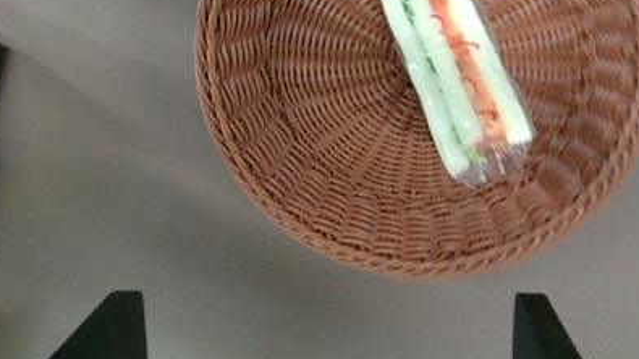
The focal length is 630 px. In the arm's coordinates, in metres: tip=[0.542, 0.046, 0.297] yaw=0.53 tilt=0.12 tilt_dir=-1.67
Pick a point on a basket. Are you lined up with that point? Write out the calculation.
Basket: at (282, 110)
Spot straight below the gripper: (390, 68)
Error right in the image ≈ -0.079 m
Error up in the image ≈ -0.032 m
Image right, in the arm's axes = (cos(yaw), sin(yaw)) = (cos(0.53), sin(0.53)) = (0.863, 0.506)
Image up, in the arm's axes = (-sin(yaw), cos(yaw)) = (-0.506, 0.863)
Move = error right × image right + error up × image up = -0.079 × (0.863, 0.506) + (-0.032) × (-0.506, 0.863) = (-0.052, -0.068) m
Goal = tip + move = (0.542, 0.046) + (-0.052, -0.068) = (0.490, -0.022) m
Length of the move = √((-0.052)² + (-0.068)²) = 0.086 m
Lined up (within 0.02 m)? 0.086 ≥ 0.02, so no
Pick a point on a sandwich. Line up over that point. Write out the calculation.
Sandwich: at (453, 65)
Spot straight below the gripper: (390, 68)
Error right in the image ≈ 0.039 m
Error up in the image ≈ 0.020 m
Image right, in the arm's axes = (cos(yaw), sin(yaw)) = (cos(0.53), sin(0.53)) = (0.863, 0.506)
Image up, in the arm's axes = (-sin(yaw), cos(yaw)) = (-0.506, 0.863)
Move = error right × image right + error up × image up = 0.039 × (0.863, 0.506) + 0.020 × (-0.506, 0.863) = (0.024, 0.037) m
Goal = tip + move = (0.542, 0.046) + (0.024, 0.037) = (0.566, 0.083) m
Length of the move = √(0.024² + 0.037²) = 0.044 m
Already lined up (within 0.02 m)? 0.044 ≥ 0.02, so no
